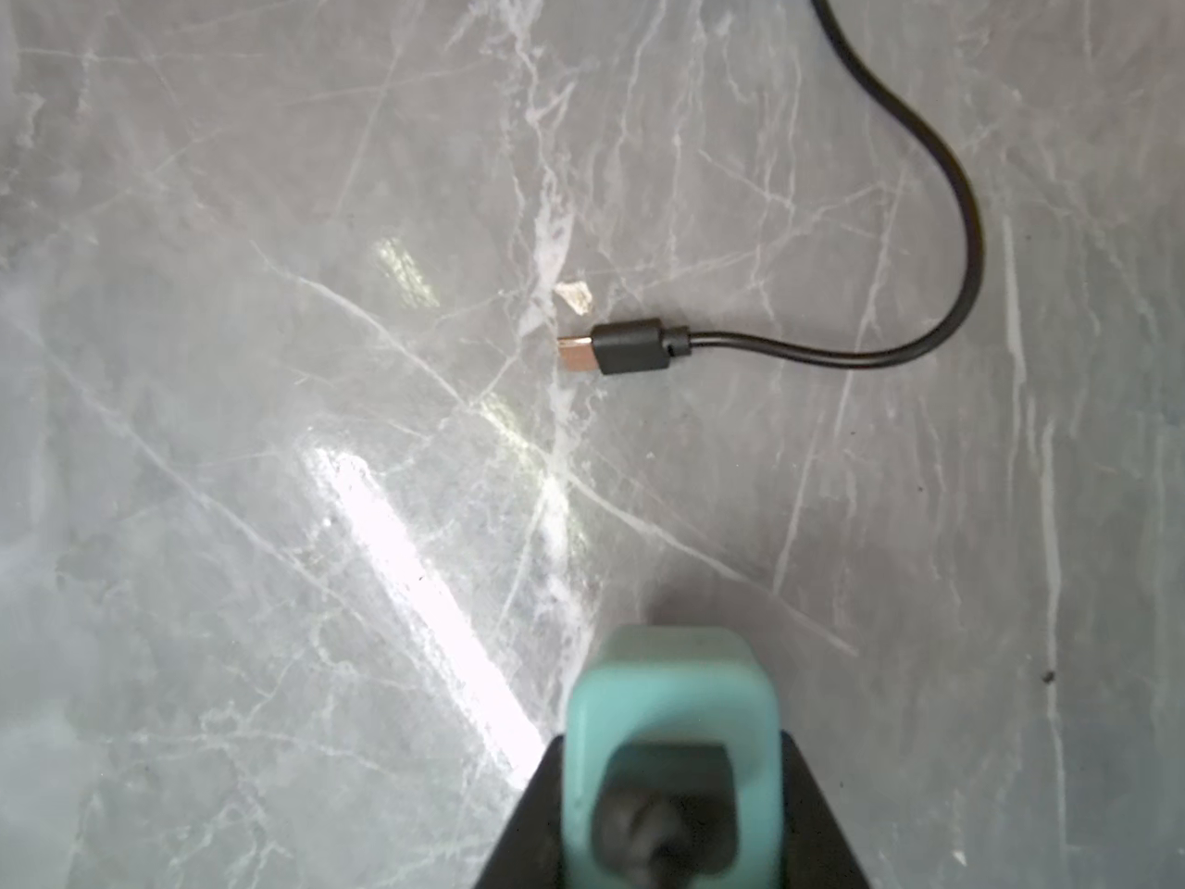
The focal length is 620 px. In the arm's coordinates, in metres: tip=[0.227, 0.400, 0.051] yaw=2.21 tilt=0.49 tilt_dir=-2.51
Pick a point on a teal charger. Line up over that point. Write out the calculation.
Teal charger: pixel (670, 685)
Where the gripper would land: (675, 767)
Error right in the image ~ 0.000 m
Error up in the image ~ 0.018 m
Image right, in the arm's axes = (cos(yaw), sin(yaw)) = (cos(2.21), sin(2.21)) = (-0.597, 0.803)
Image up, in the arm's axes = (-sin(yaw), cos(yaw)) = (-0.803, -0.597)
Move = error right * image right + error up * image up = 0.000 * (-0.597, 0.803) + 0.018 * (-0.803, -0.597) = (-0.014, -0.011) m
Goal = tip + move = (0.227, 0.400) + (-0.014, -0.011) = (0.213, 0.389) m
Length of the move = sqrt((-0.014)**2 + (-0.011)**2) = 0.018 m
Lined up before moving (within 0.02 m)? 0.018 < 0.02, so yes
